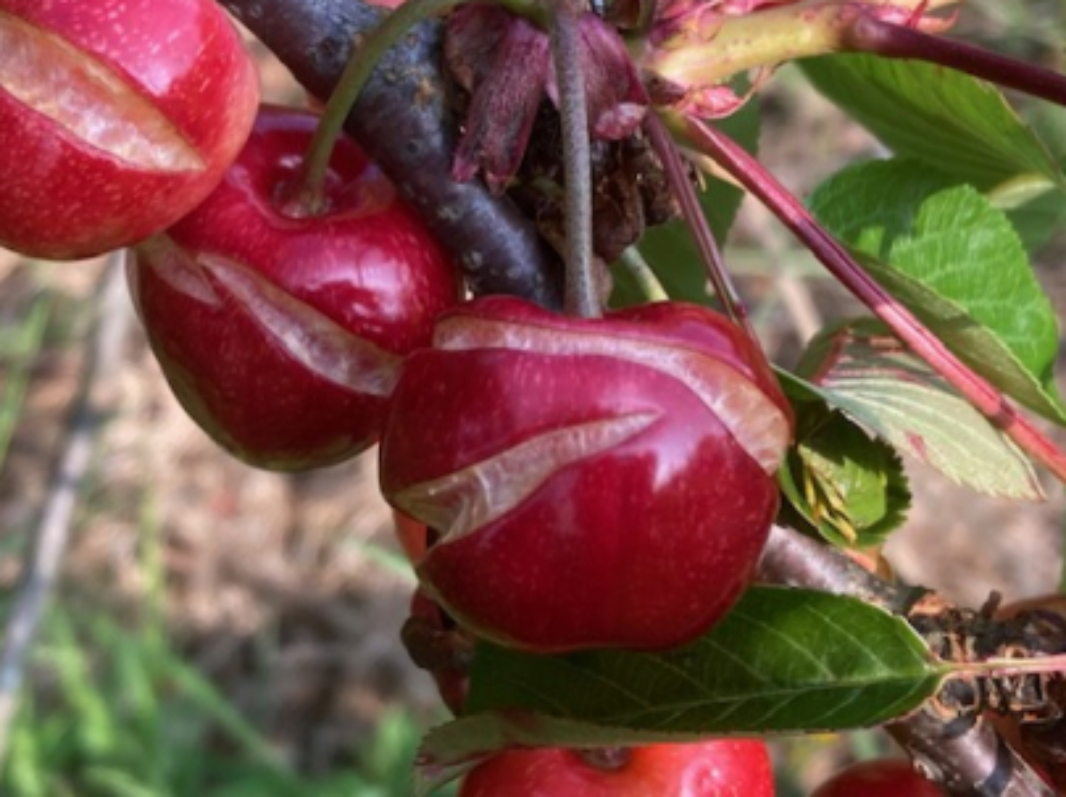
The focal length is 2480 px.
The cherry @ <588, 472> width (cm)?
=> 2.5 cm
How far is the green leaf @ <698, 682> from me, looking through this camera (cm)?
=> 17.5 cm
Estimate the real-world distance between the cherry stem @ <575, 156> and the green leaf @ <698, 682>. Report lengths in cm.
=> 3.9 cm
